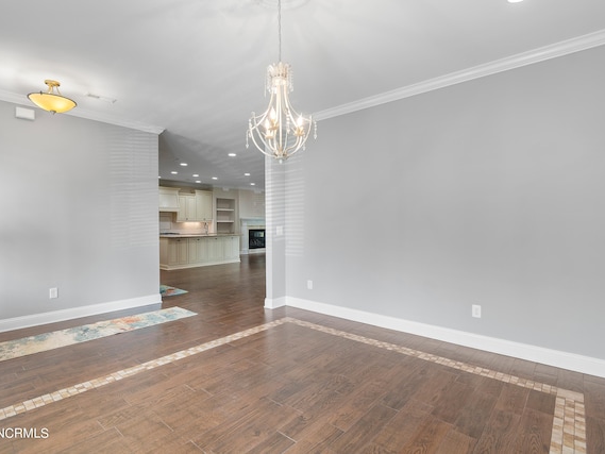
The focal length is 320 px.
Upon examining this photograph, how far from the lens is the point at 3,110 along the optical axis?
3613 millimetres

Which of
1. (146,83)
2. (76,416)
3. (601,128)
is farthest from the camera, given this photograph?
(146,83)

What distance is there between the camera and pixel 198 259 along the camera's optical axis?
9.30 meters

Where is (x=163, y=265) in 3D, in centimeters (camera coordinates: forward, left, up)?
(895, 394, -108)

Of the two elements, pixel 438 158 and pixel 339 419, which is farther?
pixel 438 158

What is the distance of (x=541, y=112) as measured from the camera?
2903 mm

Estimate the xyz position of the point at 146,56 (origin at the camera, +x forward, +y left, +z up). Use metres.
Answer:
(2.84, 1.41, 1.53)

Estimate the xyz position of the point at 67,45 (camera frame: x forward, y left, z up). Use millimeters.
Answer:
(2631, 1969, 1522)

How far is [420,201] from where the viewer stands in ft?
11.7

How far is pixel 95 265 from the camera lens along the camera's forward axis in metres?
4.35

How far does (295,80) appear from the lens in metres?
3.40

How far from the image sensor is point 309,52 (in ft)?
9.33

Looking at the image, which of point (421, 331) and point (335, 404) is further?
point (421, 331)

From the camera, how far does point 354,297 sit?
4134mm

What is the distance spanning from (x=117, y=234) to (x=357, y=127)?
3680 mm

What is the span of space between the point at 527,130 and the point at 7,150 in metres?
5.51

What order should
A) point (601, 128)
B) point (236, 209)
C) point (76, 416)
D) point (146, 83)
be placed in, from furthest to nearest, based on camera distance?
point (236, 209) → point (146, 83) → point (601, 128) → point (76, 416)

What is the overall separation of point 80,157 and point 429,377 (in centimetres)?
480

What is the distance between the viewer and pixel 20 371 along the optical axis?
2664mm

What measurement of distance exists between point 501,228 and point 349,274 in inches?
70.1

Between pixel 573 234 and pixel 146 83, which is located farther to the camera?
pixel 146 83

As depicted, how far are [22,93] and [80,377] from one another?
10.6 feet

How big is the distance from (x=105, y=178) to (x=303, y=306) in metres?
3.35
